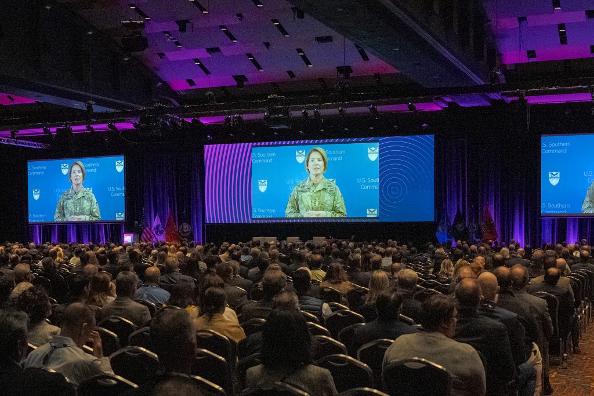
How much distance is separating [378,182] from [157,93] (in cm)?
763

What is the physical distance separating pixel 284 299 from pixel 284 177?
52.7 ft

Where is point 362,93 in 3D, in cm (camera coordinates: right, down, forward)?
(170, -269, 1516)

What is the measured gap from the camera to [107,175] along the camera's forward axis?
22.7 m

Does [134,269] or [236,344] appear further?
[134,269]

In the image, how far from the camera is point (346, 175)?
63.6 ft

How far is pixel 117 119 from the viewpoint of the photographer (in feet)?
55.8

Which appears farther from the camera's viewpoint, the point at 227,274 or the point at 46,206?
the point at 46,206

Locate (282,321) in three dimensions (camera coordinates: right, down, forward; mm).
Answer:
(-66, 571, 2713)

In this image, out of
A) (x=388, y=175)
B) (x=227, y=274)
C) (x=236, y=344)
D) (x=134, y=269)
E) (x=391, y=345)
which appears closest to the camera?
(x=391, y=345)

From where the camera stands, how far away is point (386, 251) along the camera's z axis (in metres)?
11.2

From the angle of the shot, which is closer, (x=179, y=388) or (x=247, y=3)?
(x=179, y=388)

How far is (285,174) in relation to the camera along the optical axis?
20109 mm

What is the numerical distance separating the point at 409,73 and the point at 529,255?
4630mm

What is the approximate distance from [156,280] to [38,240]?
2038cm

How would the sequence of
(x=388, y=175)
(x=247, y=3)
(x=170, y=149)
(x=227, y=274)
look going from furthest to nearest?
(x=170, y=149) > (x=388, y=175) > (x=247, y=3) > (x=227, y=274)

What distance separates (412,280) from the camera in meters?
5.41

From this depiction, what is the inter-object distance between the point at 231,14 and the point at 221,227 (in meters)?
9.22

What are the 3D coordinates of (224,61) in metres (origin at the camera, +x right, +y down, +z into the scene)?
(-2.18, -4.07, 17.56)

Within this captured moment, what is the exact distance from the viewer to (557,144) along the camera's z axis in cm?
1742

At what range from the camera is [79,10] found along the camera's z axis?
13852 millimetres

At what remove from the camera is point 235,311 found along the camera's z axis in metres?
5.76

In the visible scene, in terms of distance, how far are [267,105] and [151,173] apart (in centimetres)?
929
